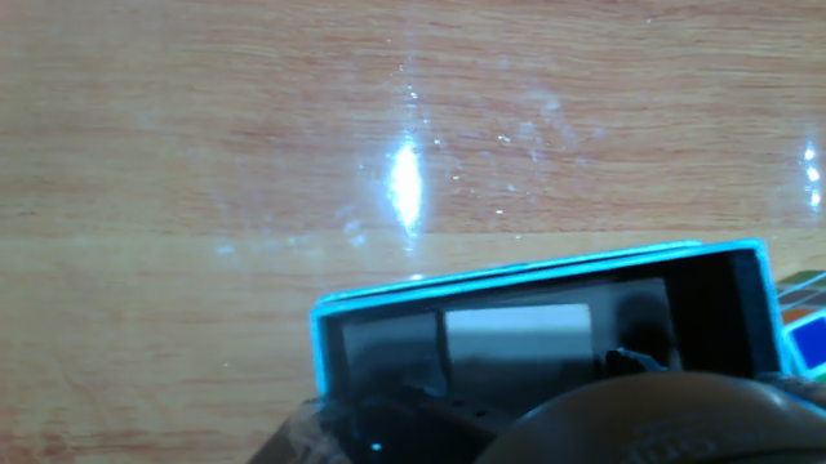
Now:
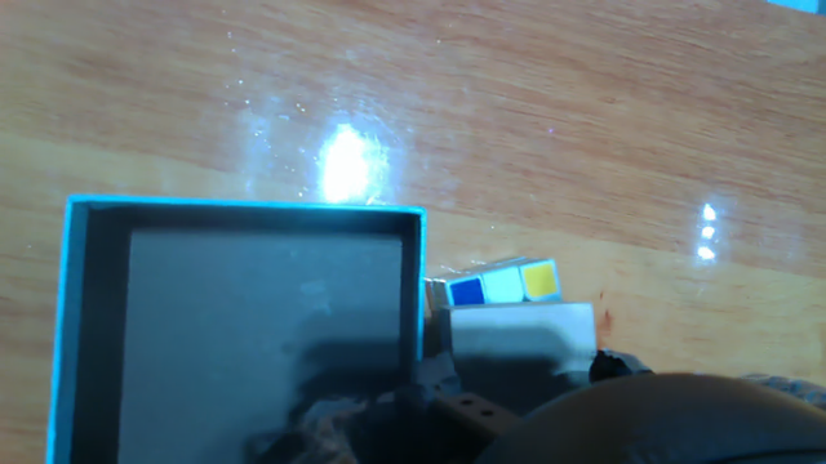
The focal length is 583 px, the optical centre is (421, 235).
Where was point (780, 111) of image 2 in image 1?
out of view
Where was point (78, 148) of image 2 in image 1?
[257, 238]
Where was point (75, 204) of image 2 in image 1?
[319, 318]
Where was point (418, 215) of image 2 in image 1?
[752, 250]
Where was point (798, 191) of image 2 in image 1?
out of view
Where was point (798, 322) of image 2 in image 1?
out of view
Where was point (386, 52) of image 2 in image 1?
[589, 47]
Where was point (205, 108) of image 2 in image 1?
[391, 161]
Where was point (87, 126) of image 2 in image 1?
[262, 211]
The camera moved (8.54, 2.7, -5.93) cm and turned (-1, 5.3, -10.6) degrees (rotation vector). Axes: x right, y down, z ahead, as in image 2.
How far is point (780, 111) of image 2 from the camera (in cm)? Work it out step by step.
Same point in image 1: out of view, so can't triangulate
Depth ≈ 36.2 cm
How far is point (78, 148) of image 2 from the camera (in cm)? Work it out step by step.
Same point in image 1: (257, 238)
Lens distortion: small
Corrected for the turn = (257, 238) rotated by (1, -5.3, 10.6) degrees = (201, 192)
Disparity in x = 201 - 78 = 123 px
Pixels from centre = 201 - 421 = -220 px
Depth = (focal length · move right - pixels from centre · move ahead) / disparity = (583 · 8.54 - (-220) · (-5.93)) / 123 = (4978.82 - 1304.6) / 123 = 3674.22 / 123 = 29.9 cm
